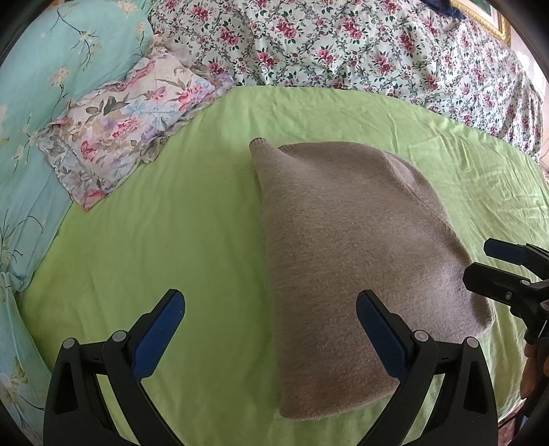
Is the small floral pillow near 127,127 located more distant from the camera compared to point 331,274? Return JSON.
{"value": true}
Estimate the real-world distance between the light green sheet near 154,233 and the folded grey-brown knit garment near 347,247. Give it in mm. Return JSON.
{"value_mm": 257}
From where this photo was taken, how far away is the folded grey-brown knit garment near 347,247 in mm? Return JSON.
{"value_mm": 174}
How do the light green sheet near 154,233 and point 395,108 compare, which is closer to the camera? Return JSON.
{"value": "light green sheet near 154,233"}
For the log: distance between point 380,325 and the small floral pillow near 127,127 in mm? Return JSON.
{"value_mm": 483}
Give me the range from the camera to point 229,277. Give it in mm. Return JSON.
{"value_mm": 231}
Which of point 439,322 and point 359,176 is the camera farther from? Return JSON.
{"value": "point 359,176"}
